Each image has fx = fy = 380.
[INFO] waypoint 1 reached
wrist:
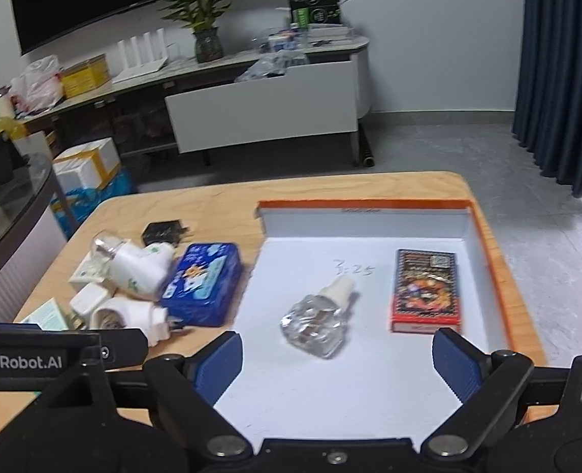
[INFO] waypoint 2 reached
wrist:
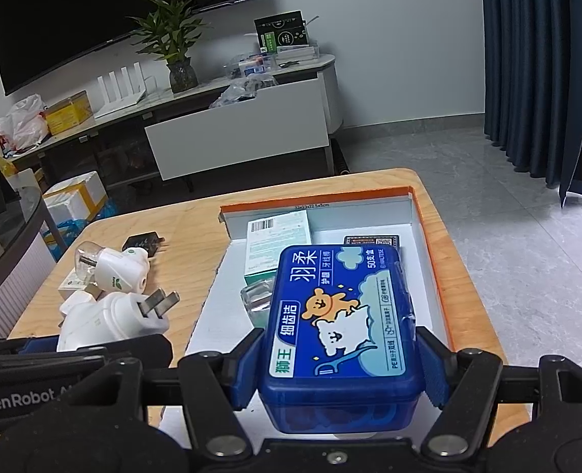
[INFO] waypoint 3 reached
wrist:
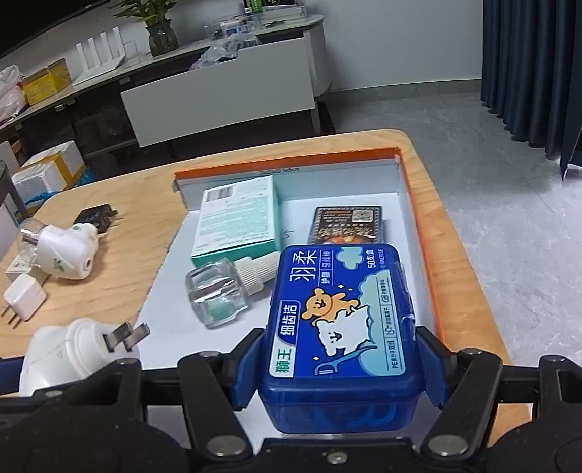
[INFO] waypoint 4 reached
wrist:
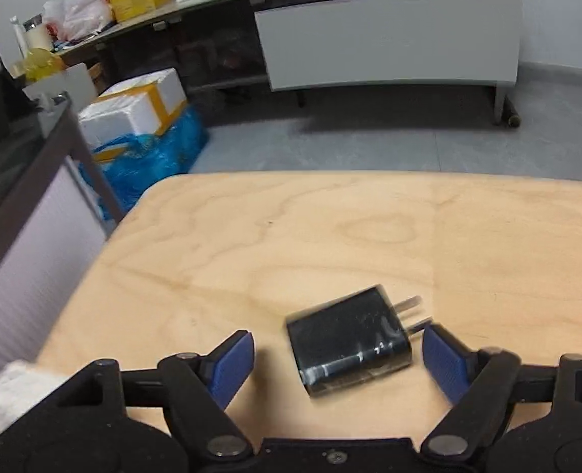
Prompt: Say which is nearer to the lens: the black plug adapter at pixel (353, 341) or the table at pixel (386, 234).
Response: the black plug adapter

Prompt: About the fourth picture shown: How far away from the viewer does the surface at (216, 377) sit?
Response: 9.9 cm

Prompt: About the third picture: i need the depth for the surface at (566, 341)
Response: 54.8 cm

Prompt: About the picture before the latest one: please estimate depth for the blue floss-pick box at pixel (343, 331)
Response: 12.2 cm

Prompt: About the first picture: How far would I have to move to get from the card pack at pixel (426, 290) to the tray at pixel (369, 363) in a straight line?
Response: 7.9 cm

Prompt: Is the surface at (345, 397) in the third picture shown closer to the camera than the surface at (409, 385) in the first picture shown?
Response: yes

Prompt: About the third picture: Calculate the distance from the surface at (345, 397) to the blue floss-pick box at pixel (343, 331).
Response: 2.4 cm

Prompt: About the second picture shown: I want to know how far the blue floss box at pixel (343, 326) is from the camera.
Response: 12.4 cm

